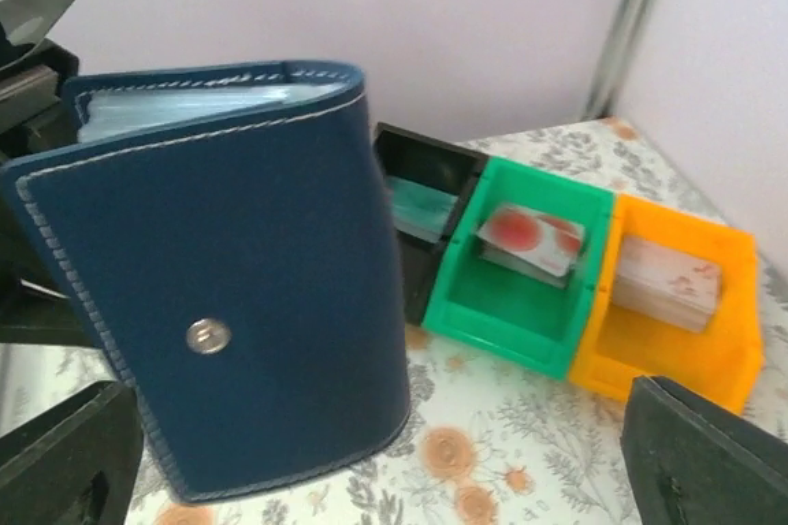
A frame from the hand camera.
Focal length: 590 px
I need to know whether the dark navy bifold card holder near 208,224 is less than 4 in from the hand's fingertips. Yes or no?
yes
